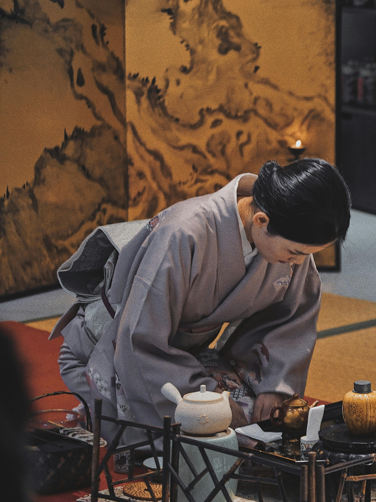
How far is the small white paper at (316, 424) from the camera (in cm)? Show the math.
Endpoints: (317, 405), (311, 441)
Actual span ≈ 7.7 cm
Apparent span = sqrt((317 - 311)^2 + (441 - 405)^2) = 36 px
Focal length ≈ 1930 px
Depth = focal length * actual span / apparent span = 1930 * 7.7 / 36 = 412.8 cm
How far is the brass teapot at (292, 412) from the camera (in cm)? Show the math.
Endpoints: (270, 412), (308, 412)
Actual span ≈ 8.7 cm
Apparent span = 308 - 270 = 38 px
Depth = focal length * actual span / apparent span = 1930 * 8.7 / 38 = 441.9 cm
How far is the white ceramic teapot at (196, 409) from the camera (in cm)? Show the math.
Endpoints: (161, 392), (229, 392)
Actual span ≈ 13.3 cm
Apparent span = 229 - 161 = 68 px
Depth = focal length * actual span / apparent span = 1930 * 13.3 / 68 = 377.5 cm
